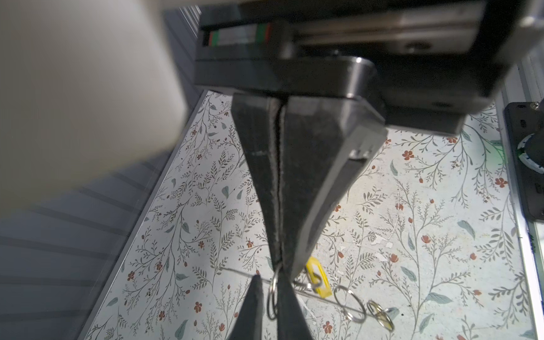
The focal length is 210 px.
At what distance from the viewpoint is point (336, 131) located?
56mm

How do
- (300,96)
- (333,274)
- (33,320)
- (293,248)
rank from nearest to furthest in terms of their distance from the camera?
(300,96) → (293,248) → (333,274) → (33,320)

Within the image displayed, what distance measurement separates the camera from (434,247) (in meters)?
0.327

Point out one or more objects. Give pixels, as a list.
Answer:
- thin wire (238, 272)
- small silvery ring (273, 281)

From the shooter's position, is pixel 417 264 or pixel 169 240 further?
pixel 169 240

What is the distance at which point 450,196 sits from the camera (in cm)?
34.9

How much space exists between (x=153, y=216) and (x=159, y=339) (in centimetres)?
24.6

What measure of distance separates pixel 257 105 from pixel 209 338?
0.432 meters

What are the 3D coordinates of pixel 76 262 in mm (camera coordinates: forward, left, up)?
(449, 427, -188)

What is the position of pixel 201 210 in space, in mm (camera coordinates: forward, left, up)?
(489, 166, -89)

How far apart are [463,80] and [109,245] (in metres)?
0.666

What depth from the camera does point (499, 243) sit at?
0.306 m

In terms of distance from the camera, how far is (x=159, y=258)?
46.7 cm

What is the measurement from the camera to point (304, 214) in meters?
0.074

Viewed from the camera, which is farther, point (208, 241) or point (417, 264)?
point (208, 241)

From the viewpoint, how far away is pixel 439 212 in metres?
0.344

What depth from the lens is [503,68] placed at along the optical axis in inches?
2.01

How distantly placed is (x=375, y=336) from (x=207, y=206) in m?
0.380
